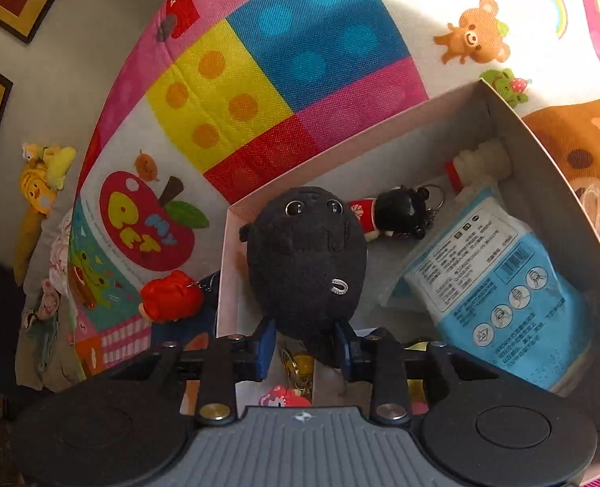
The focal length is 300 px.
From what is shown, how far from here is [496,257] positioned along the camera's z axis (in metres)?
0.108

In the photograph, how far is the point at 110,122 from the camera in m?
0.251

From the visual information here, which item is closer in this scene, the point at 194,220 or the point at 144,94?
the point at 144,94

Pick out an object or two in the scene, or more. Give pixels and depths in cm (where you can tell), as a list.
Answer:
- box (547, 151)
- black plush (305, 258): 12.2 cm
- blue pouch (499, 286): 10.2 cm

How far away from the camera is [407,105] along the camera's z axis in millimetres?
203

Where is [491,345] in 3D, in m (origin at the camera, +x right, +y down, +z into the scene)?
(0.077, 0.040, 0.097)

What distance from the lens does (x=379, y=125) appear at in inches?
6.36

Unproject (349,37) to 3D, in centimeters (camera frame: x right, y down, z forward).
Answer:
(3.3, -14.4, 17.0)

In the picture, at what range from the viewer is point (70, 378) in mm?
926

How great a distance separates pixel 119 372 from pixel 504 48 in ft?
0.974

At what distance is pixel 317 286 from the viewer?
4.74 inches

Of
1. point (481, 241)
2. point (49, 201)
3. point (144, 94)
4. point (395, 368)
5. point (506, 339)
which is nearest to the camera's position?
point (395, 368)

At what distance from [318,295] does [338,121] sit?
0.151 meters

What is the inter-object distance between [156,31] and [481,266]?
30.7cm

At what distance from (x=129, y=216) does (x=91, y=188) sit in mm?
74

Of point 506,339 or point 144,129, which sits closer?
point 506,339

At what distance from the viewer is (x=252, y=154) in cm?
23.7

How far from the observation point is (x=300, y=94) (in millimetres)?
202
